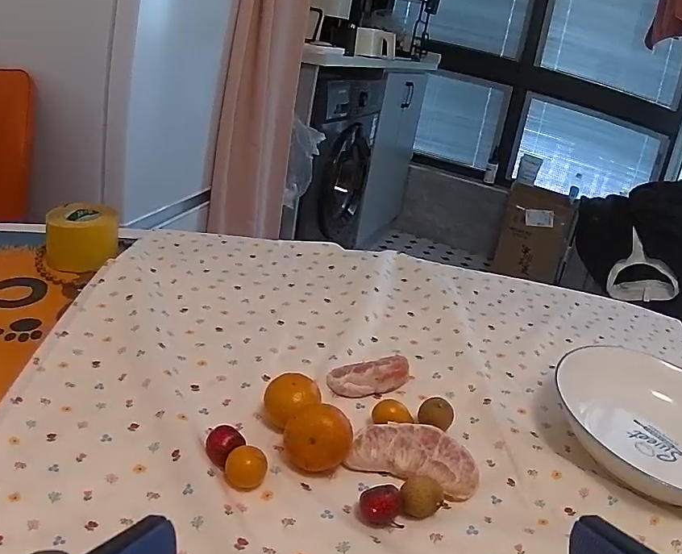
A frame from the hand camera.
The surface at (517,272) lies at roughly 2.67 m from the camera.
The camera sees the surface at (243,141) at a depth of 1.38 m.
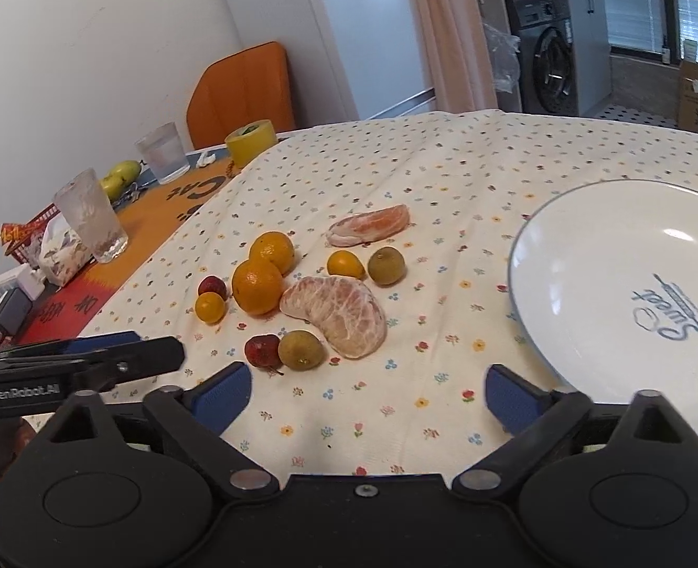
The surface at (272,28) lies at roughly 1.01 m from the camera.
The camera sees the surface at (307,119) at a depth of 1.15 m.
